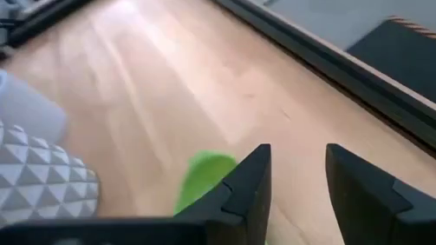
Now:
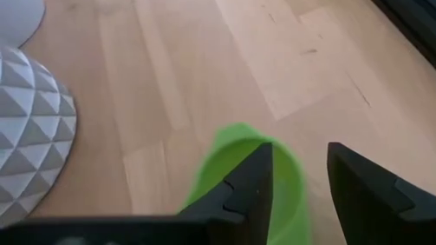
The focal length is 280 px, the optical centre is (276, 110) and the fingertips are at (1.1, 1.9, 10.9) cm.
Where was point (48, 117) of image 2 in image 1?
[80, 183]
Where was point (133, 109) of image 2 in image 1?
[136, 166]
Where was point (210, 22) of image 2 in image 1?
[181, 96]
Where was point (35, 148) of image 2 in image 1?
[74, 203]
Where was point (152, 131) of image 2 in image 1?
[151, 176]
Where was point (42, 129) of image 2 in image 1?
[77, 191]
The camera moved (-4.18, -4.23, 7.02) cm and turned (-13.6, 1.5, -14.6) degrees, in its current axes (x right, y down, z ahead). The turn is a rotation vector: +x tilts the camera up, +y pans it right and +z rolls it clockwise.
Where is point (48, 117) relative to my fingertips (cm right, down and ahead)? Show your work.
Match in image 1: (80, 183)
Lens distortion: small
With the camera's turn undone = (80, 183) rotated by (13.6, -1.5, 14.6) degrees = (68, 64)
Disparity in y = 64 - 117 = -53 px
Pixels from centre = 64 - 110 = -46 px
Depth = (focal length * move down - pixels from centre * move ahead) / disparity = (280 * (-4.23) - (-46) * 7.02) / (-53) = (-1184.4 - (-322.92)) / (-53) = -861.48 / (-53) = 16.3 cm
Right of the camera = (x - centre x) * depth / focal length = (48 - 276) * 16.3 / 280 = -13.3 cm
Down from the camera = (y - centre y) * depth / focal length = (117 - 110) * 16.3 / 280 = 0.4 cm
From the fingertips = (right, down, depth) - fingertips = (-13.3, 0.4, 16.3) - (1.1, 1.9, 10.9) = (-14.4, -1.5, 5.4) cm
Between the fingers? no
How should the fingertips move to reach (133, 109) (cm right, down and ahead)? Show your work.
Match in image 1: (136, 166)
Lens distortion: small
With the camera's turn undone = (136, 166) rotated by (13.6, -1.5, 14.6) degrees = (126, 62)
Disparity in y = 62 - 109 = -47 px
Pixels from centre = 62 - 110 = -48 px
Depth = (focal length * move down - pixels from centre * move ahead) / disparity = (280 * (-4.23) - (-48) * 7.02) / (-47) = (-1184.4 - (-336.96)) / (-47) = -847.44 / (-47) = 18.0 cm
Right of the camera = (x - centre x) * depth / focal length = (133 - 276) * 18.0 / 280 = -9.2 cm
Down from the camera = (y - centre y) * depth / focal length = (109 - 110) * 18.0 / 280 = -0.1 cm
From the fingertips = (right, down, depth) - fingertips = (-9.2, -0.1, 18.0) - (1.1, 1.9, 10.9) = (-10.3, -2.0, 7.1) cm
Between the fingers? no
